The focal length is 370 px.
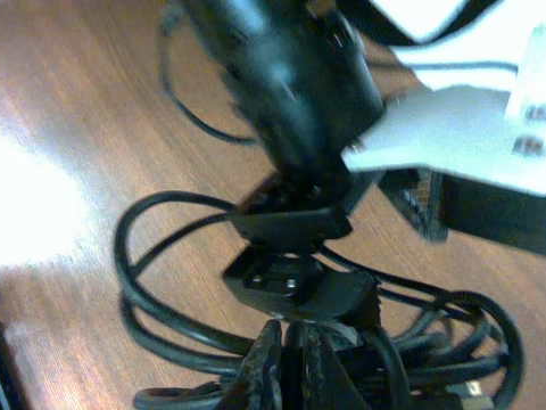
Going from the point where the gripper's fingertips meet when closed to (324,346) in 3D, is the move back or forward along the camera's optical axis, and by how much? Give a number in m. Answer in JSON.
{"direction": "back", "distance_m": 0.019}

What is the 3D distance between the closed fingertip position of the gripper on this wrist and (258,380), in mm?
32

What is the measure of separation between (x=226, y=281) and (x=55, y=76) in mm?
657

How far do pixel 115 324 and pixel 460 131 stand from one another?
0.49 meters

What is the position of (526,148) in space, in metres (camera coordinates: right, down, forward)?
(0.077, -0.017, 0.107)

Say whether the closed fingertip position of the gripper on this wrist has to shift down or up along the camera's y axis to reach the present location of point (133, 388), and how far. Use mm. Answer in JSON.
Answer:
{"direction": "down", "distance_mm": 192}

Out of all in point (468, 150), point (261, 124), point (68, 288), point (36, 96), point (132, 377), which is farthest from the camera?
point (36, 96)

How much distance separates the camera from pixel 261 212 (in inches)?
6.19

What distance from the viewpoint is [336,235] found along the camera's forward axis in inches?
5.39

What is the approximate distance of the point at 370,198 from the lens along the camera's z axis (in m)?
0.55

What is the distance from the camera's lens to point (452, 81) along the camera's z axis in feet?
1.88

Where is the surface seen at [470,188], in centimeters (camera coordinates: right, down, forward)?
(7.1, -0.6, 12.7)

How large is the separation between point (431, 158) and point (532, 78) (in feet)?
0.14

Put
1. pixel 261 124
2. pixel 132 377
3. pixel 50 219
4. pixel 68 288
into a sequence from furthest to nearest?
1. pixel 50 219
2. pixel 68 288
3. pixel 132 377
4. pixel 261 124

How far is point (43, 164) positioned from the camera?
59.1 cm

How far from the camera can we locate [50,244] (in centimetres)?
54.0

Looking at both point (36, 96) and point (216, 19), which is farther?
point (36, 96)

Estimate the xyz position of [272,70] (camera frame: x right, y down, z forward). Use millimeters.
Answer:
(0, -48, 132)

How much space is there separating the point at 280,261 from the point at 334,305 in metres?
0.03

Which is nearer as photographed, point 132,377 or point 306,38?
point 306,38

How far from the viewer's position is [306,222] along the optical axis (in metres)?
0.14

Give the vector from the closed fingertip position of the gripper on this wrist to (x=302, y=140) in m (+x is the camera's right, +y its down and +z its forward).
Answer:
(0.006, -0.059, 0.048)

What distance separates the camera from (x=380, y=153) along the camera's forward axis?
138 millimetres

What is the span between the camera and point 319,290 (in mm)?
143

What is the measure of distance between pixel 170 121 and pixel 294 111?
51.9 cm

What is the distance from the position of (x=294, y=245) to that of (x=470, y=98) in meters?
0.09

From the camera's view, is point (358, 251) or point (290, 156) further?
point (358, 251)
